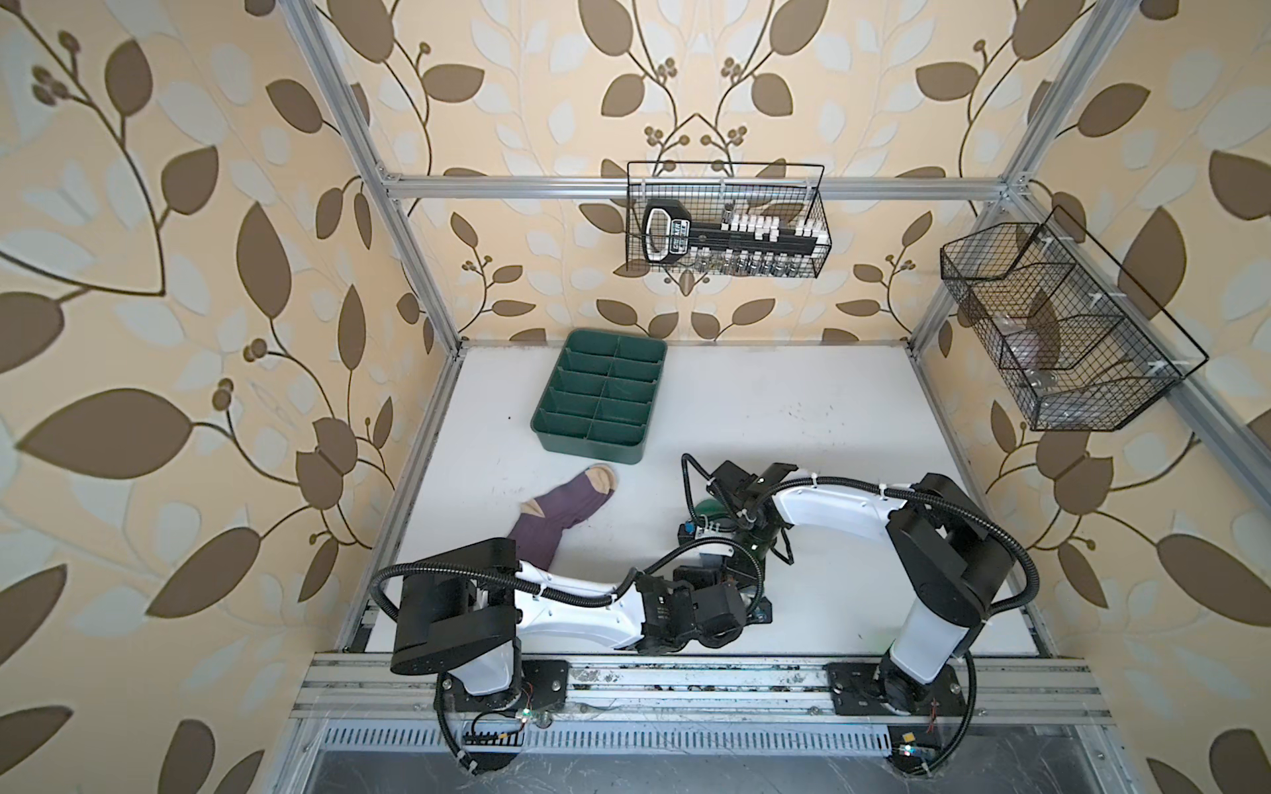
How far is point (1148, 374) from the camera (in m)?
0.645
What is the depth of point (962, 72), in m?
0.799
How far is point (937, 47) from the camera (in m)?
0.772
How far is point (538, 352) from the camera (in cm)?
122.1
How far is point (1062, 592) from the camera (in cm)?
82.7
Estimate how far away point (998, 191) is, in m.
0.925
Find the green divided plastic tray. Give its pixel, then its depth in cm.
(598, 397), 103.8 cm
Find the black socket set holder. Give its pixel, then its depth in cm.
(739, 243), 84.7 cm
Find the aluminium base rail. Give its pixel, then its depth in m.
(341, 708), 0.736 m
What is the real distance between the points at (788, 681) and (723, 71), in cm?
98.3
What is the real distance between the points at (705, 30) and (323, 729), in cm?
120.4
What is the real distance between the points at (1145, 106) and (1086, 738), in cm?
91.4
